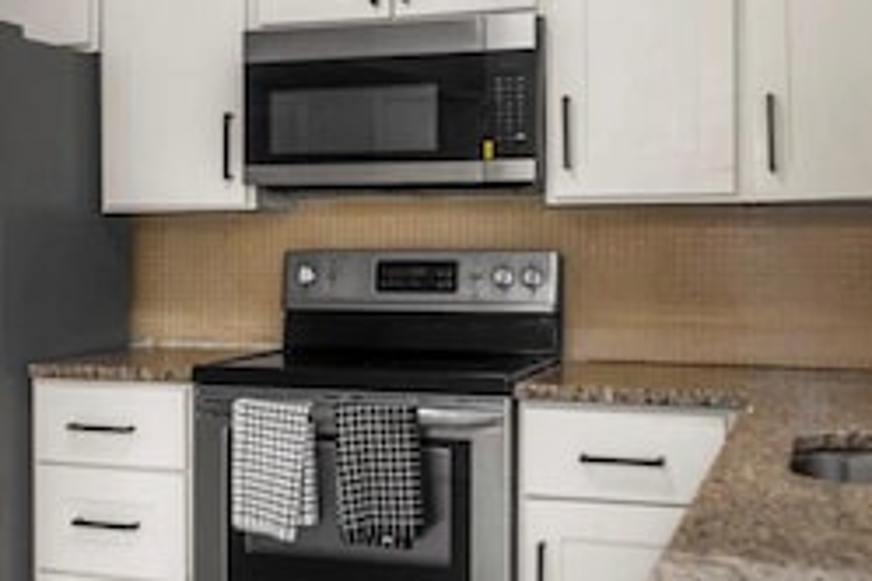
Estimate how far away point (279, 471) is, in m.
3.074
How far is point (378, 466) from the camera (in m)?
2.975
